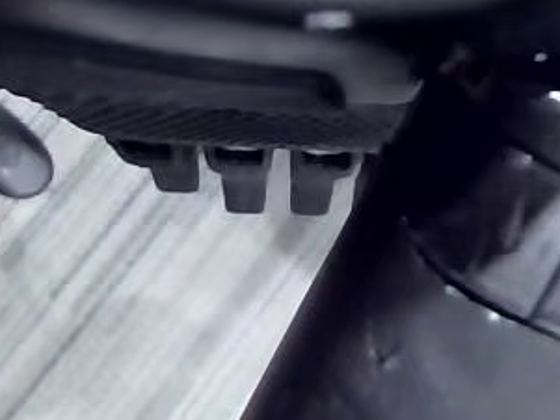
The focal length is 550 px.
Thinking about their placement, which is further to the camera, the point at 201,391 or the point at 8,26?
the point at 201,391

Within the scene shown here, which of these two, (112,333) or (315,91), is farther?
(112,333)

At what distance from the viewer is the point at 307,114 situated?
67 millimetres

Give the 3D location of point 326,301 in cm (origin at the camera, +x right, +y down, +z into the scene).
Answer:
(0.6, 1.2, 7.3)

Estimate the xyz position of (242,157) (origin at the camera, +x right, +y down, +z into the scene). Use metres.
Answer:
(-0.008, -0.010, 0.116)

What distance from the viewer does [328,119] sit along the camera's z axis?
70 mm

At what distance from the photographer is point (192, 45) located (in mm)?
54

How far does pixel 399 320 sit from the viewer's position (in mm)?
65

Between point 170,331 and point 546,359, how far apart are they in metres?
0.585

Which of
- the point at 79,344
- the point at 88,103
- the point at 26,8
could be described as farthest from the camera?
the point at 79,344

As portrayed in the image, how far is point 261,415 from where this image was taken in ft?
0.238

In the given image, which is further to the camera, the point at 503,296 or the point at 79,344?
the point at 79,344

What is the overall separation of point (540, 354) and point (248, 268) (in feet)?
1.889

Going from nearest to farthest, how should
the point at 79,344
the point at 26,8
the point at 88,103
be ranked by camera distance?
1. the point at 26,8
2. the point at 88,103
3. the point at 79,344

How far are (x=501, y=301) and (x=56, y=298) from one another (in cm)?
58.7

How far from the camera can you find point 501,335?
0.209 ft

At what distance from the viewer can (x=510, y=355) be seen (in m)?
0.063

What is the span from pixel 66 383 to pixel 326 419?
1.952ft

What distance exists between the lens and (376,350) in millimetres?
66

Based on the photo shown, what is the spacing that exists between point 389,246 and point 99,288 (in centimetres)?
57.2

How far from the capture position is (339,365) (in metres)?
0.067

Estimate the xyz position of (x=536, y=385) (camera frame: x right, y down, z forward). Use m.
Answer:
(0.031, 0.021, 0.063)
